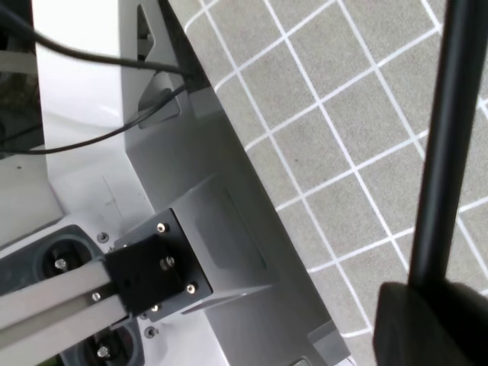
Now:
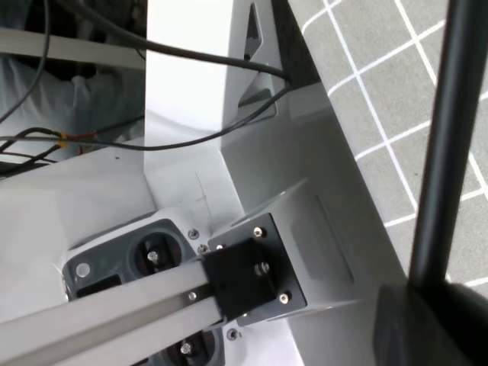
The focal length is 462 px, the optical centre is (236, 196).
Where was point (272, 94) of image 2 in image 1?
[172, 91]
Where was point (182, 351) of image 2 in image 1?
[99, 354]
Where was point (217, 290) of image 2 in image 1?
[121, 288]
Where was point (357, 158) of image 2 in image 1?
[246, 149]
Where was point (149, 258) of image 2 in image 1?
[56, 266]
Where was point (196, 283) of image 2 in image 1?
[98, 283]
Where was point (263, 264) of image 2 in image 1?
[168, 258]
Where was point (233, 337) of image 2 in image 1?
[151, 335]
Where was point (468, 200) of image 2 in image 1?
[341, 180]
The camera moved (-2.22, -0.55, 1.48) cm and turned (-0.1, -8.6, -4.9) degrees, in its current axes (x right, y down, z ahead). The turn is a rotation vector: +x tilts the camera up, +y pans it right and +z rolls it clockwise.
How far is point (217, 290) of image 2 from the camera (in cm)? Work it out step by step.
Same point in image 1: (121, 288)
Lens distortion: small
Without the rotation = (121, 288) rotated by (0.1, 8.6, 4.9) degrees = (185, 278)
Parallax in x = 185 − 217 = -32 px
Pixels from centre = 185 − 236 = -51 px
Depth = (focal length × move right − pixels from centre × move ahead) ÷ parallax = (462 × (-2.22) − (-51) × 1.48) ÷ (-32) = (-1025.64 − (-75.48)) ÷ (-32) = -950.16 ÷ (-32) = 29.7 cm
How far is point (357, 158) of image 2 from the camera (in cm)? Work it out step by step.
Same point in image 1: (246, 149)
Lens distortion: small
Without the rotation = (246, 149) rotated by (0.1, 8.6, 4.9) degrees = (320, 151)
Parallax in x = 320 − 357 = -37 px
Pixels from centre = 320 − 236 = 84 px
Depth = (focal length × move right − pixels from centre × move ahead) ÷ parallax = (462 × (-2.22) − 84 × 1.48) ÷ (-37) = (-1025.64 − 124.32) ÷ (-37) = -1149.96 ÷ (-37) = 31.1 cm
